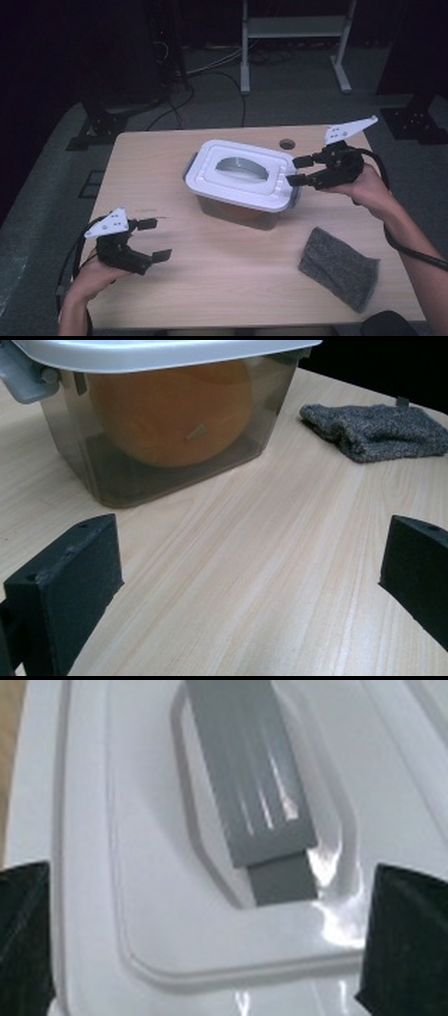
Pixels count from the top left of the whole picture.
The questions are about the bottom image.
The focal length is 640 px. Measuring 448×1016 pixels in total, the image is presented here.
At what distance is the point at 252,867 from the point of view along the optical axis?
0.610ft

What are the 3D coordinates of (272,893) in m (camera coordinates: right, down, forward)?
(0.013, 0.013, 0.187)

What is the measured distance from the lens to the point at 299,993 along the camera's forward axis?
16.9 centimetres

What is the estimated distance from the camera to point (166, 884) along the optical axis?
7.60 inches

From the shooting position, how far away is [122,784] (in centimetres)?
22.8

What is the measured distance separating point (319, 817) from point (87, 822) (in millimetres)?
77

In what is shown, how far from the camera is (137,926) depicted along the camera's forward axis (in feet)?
0.600

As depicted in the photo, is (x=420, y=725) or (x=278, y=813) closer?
(x=278, y=813)

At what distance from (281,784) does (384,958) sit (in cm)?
9.8

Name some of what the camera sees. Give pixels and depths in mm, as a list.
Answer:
- white lid (290,819): 185 mm

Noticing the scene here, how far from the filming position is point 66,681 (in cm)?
27.4

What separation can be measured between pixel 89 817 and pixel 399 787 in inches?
4.11

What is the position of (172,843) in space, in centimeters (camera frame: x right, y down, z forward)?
(-1.7, -0.1, 20.5)

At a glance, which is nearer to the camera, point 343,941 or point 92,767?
point 343,941

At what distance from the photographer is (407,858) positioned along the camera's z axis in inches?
7.90

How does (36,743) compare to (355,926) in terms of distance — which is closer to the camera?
(355,926)

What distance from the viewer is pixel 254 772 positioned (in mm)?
194

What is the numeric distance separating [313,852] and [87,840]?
0.239ft
